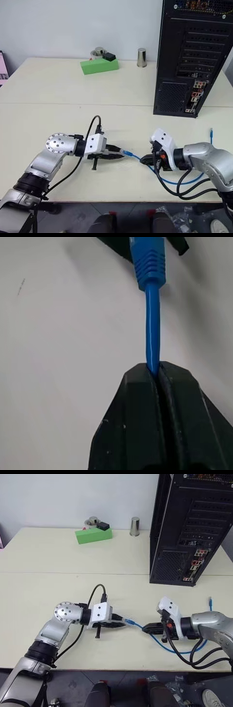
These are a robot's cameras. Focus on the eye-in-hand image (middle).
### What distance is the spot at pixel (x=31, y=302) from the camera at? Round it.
Roughly 0.21 m.

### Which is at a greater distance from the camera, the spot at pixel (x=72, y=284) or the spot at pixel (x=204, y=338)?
The spot at pixel (x=72, y=284).

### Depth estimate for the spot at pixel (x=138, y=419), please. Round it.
Roughly 0.07 m.

